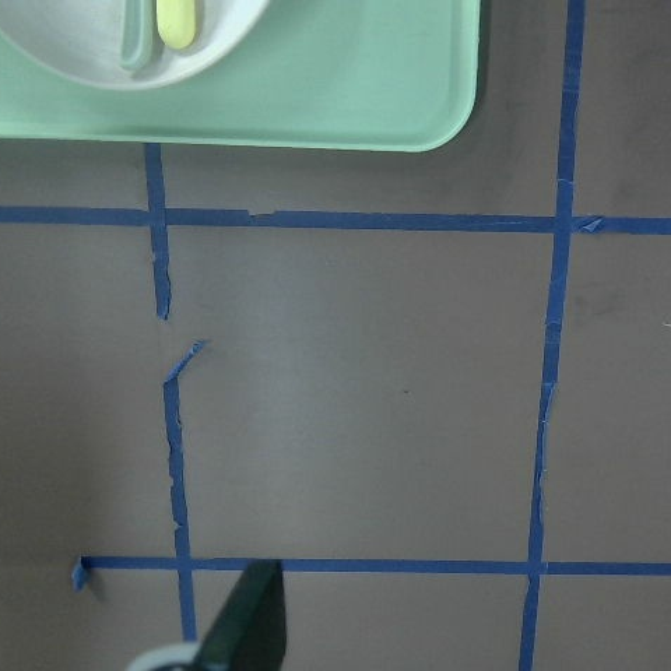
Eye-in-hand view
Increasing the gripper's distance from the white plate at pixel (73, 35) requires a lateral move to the right.
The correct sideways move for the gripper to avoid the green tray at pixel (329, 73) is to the right.
